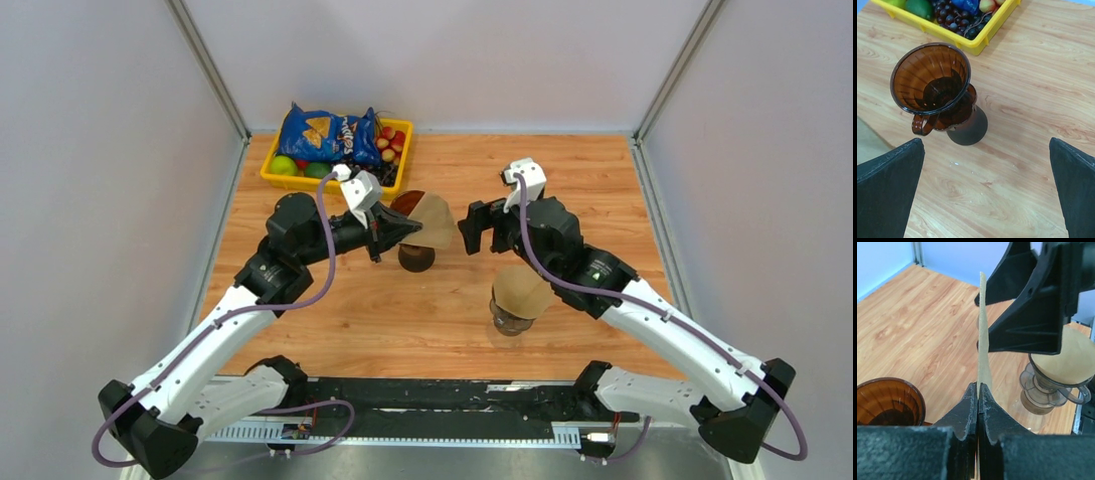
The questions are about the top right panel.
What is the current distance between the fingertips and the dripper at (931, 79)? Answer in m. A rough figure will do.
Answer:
0.20
